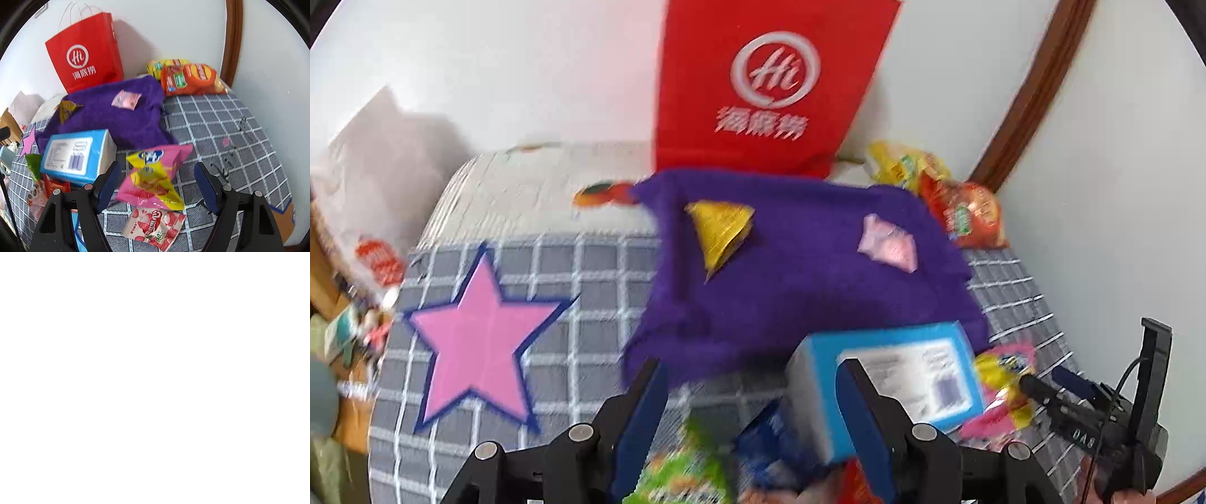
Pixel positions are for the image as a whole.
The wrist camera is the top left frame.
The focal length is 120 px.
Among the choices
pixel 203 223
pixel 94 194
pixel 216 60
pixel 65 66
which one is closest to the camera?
pixel 94 194

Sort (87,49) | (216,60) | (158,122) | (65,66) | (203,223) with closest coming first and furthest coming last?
(203,223), (158,122), (87,49), (65,66), (216,60)

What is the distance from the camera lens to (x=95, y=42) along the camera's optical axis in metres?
0.237

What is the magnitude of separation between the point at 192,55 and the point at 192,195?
1.653 feet

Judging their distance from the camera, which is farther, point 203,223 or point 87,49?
point 87,49

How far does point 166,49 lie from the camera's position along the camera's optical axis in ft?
1.287

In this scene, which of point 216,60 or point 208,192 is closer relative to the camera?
point 208,192

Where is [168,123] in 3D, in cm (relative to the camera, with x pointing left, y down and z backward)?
(-2.3, -1.8, -25.4)

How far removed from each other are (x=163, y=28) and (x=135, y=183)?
48.8cm

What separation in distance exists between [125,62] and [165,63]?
175 mm

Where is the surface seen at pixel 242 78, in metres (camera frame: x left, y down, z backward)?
(-0.373, -0.234, -0.390)

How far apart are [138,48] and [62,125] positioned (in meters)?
0.382

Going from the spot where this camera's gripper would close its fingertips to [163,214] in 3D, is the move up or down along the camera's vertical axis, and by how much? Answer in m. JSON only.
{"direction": "down", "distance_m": 0.079}

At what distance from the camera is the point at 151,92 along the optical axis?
28.2 centimetres

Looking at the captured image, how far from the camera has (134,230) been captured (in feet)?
0.385

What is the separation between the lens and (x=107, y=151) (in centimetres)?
17.2

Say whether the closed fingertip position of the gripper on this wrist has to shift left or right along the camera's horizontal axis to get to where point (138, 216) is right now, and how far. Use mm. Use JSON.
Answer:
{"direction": "left", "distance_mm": 29}

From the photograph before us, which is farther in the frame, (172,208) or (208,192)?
(172,208)

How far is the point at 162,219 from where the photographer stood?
0.427ft

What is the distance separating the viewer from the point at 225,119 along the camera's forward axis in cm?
25.5

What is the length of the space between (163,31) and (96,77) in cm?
29.8

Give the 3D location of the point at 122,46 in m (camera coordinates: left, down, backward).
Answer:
(0.134, -0.326, -0.357)

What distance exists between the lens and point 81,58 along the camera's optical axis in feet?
0.858

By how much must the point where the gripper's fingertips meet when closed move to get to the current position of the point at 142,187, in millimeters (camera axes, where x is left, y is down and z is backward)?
(20, 32, -7)

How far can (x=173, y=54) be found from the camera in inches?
16.16

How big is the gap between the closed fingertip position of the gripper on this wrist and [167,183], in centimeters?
2.6

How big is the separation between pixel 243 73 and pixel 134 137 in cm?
51.2
